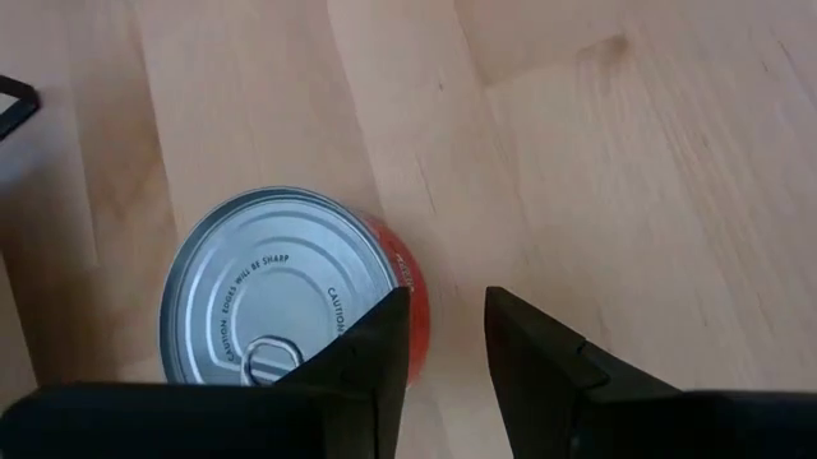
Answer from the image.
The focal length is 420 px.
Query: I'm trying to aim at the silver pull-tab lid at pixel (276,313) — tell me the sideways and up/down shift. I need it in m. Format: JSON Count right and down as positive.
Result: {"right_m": -0.049, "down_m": 0.007}
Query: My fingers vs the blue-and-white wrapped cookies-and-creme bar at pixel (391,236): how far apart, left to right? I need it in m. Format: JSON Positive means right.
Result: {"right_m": null}
